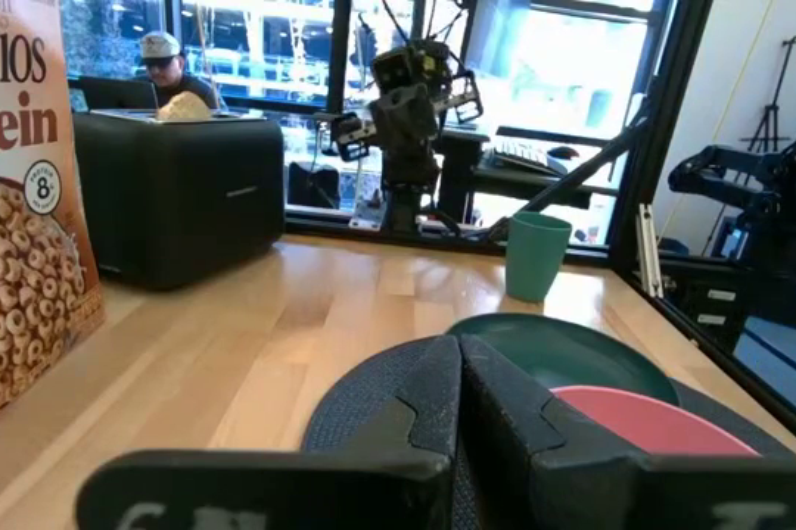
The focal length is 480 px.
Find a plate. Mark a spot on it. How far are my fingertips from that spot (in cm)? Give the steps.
Where the fingertips would meet: pixel (454, 353), depth ≈ 11.0 cm
Plate: pixel (571, 355), depth ≈ 45.6 cm
Ahead = object depth - fingertip depth = 45.6 - 11.0 = 34.6 cm
Right of the fingertips ≈ 14.4 cm
Down from the fingertips ≈ 6.3 cm
Straight-line distance = sqrt(ahead^2 + right^2 + down^2) = sqrt(34.6^2 + 14.4^2 + 6.3^2) = 38.0 cm
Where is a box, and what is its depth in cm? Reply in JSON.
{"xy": [16, 289], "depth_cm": 32.9}
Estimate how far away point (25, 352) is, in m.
0.34
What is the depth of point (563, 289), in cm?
67.1
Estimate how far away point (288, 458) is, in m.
0.04
